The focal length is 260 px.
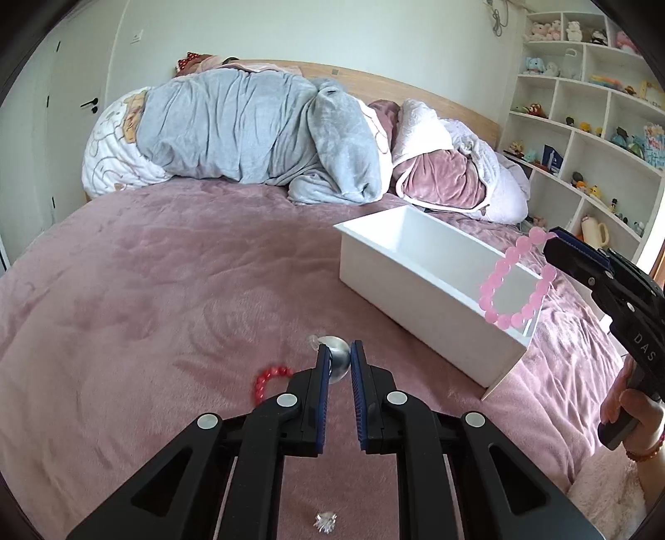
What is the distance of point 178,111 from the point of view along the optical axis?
0.534m

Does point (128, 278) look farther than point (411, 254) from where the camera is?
No

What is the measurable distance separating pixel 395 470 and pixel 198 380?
22.1 cm

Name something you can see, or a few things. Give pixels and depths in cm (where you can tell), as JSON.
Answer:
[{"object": "red bead bracelet", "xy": [268, 380]}, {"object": "open white box", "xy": [415, 290], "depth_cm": 29.6}, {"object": "pink bed", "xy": [145, 312], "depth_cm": 29.6}, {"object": "clear bead bracelet", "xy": [338, 357]}]

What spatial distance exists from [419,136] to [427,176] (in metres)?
0.144

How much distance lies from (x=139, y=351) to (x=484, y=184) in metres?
1.149

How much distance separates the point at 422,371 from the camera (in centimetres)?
28.8

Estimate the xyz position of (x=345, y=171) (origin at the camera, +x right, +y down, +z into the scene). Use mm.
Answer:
(26, -302, 619)

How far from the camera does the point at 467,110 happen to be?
3.483 ft

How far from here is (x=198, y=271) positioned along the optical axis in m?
0.390

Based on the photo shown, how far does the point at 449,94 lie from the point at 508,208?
75.3 cm

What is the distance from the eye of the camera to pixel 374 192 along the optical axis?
0.663m

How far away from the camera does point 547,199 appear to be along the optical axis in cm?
96.0

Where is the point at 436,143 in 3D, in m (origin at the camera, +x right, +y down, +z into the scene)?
(0.360, -0.511, 0.754)

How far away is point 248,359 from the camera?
0.895 ft

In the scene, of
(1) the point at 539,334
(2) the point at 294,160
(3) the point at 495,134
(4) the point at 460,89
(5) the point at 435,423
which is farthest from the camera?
(3) the point at 495,134

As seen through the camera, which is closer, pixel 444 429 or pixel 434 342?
pixel 444 429

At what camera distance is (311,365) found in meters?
0.279
